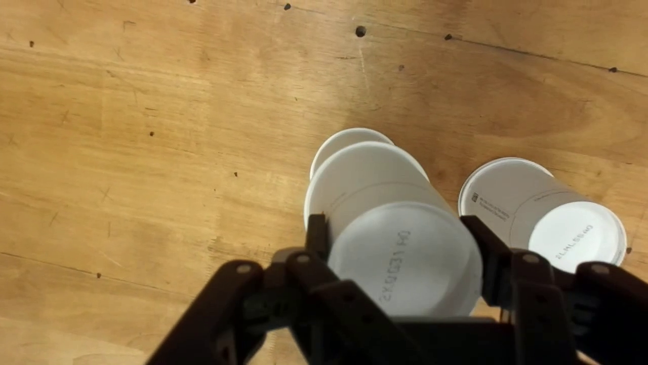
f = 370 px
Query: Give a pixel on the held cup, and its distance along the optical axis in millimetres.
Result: (404, 263), 146 millimeters
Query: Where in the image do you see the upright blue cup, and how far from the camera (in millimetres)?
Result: No upright blue cup visible.
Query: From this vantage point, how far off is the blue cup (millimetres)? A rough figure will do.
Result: Not in this picture.
